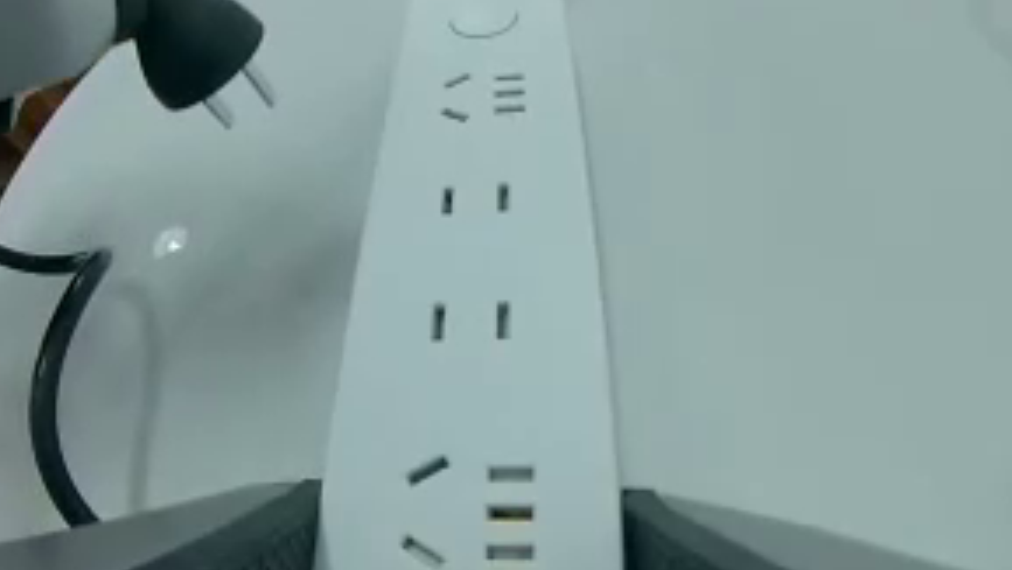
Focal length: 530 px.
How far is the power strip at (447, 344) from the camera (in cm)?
10.1
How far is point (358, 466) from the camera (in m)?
0.090
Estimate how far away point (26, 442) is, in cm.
12.8
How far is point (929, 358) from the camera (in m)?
0.119
